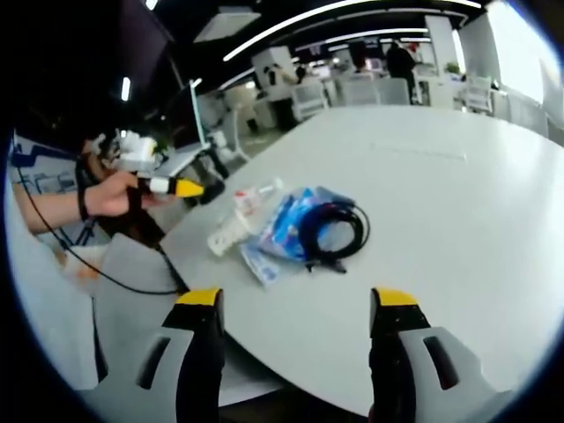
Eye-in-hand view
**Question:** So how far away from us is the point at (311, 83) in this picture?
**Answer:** 7.8 ft

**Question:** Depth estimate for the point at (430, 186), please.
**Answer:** 1.0 ft

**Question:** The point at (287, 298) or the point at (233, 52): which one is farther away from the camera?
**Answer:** the point at (233, 52)

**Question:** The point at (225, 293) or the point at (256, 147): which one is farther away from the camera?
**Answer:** the point at (256, 147)

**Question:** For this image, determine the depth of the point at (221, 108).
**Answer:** 13.7 ft

